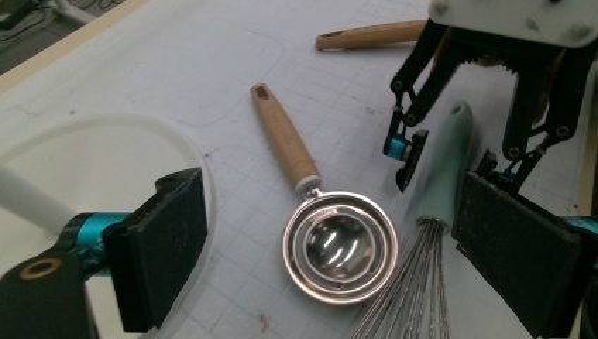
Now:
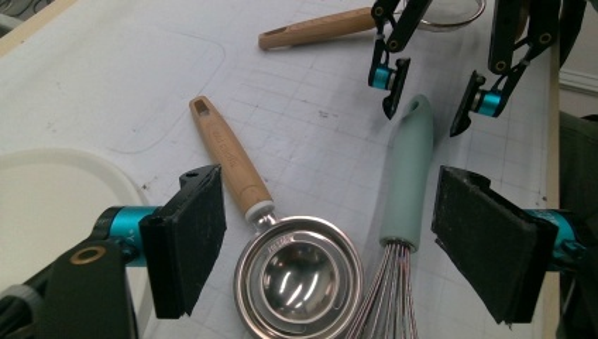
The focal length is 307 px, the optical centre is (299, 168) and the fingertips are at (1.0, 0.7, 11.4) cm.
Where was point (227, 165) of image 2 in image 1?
[282, 143]
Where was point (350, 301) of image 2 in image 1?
[383, 269]
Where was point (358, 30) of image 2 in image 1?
[408, 40]
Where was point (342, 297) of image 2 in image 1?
[376, 264]
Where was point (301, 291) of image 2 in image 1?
[341, 254]
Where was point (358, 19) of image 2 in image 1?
[409, 30]
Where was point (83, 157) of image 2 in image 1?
[158, 124]
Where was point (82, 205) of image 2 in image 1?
[155, 164]
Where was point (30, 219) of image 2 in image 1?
[111, 171]
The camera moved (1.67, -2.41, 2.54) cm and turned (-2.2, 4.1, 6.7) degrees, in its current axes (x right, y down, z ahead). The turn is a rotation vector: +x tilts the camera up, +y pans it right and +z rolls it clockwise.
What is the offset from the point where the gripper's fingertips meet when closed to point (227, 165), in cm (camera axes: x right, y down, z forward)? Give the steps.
In image 1: (282, 143)
Lens distortion: small
Without the rotation = (282, 143) rotated by (2.2, -4.1, -6.7) degrees = (256, 134)
Shift in y = 134 - 165 = -31 px
Pixels from centre = 134 - 168 = -34 px
Depth = (focal length * move down - pixels from centre * move ahead) / shift = (307 * (-2.41) - (-34) * 2.54) / (-31) = (-739.87 - (-86.36)) / (-31) = -653.51 / (-31) = 21.1 cm
Right of the camera = (x - centre x) * depth / focal length = (227 - 299) * 21.1 / 307 = -4.9 cm
Down from the camera = (y - centre y) * depth / focal length = (165 - 168) * 21.1 / 307 = -0.2 cm
Offset = (right, down, depth) - fingertips = (-4.9, -0.2, 21.1) - (1.0, 0.7, 11.4) = (-5.9, -0.9, 9.7) cm
Between the fingers? no
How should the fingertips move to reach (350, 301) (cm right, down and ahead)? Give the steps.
In image 1: (383, 269)
Lens distortion: small
Without the rotation = (383, 269) rotated by (2.2, -4.1, -6.7) degrees = (369, 246)
Shift in y = 246 - 301 = -55 px
Pixels from centre = 246 - 168 = 78 px
Depth = (focal length * move down - pixels from centre * move ahead) / shift = (307 * (-2.41) - 78 * 2.54) / (-55) = (-739.87 - 198.12) / (-55) = -937.99 / (-55) = 17.1 cm
Right of the camera = (x - centre x) * depth / focal length = (350 - 299) * 17.1 / 307 = 2.8 cm
Down from the camera = (y - centre y) * depth / focal length = (301 - 168) * 17.1 / 307 = 7.4 cm
Offset = (right, down, depth) - fingertips = (2.8, 7.4, 17.1) - (1.0, 0.7, 11.4) = (1.8, 6.7, 5.7) cm
Between the fingers? no
